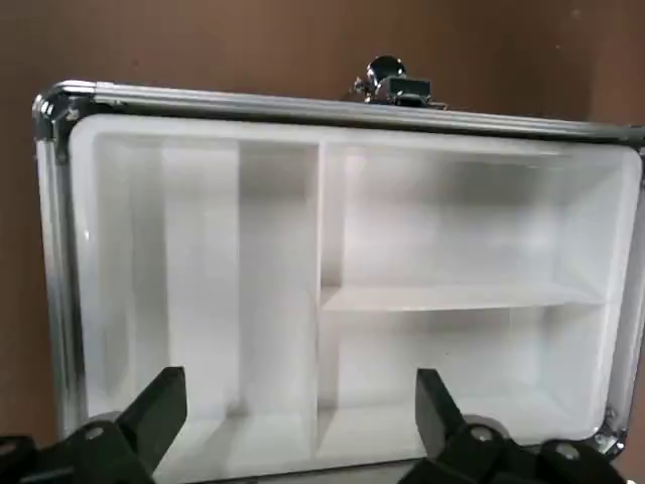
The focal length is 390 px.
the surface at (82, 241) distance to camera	13.6 cm
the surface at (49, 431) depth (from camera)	25.3 cm
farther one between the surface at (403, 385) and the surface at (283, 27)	The surface at (283, 27)
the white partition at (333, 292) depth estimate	18.8 cm
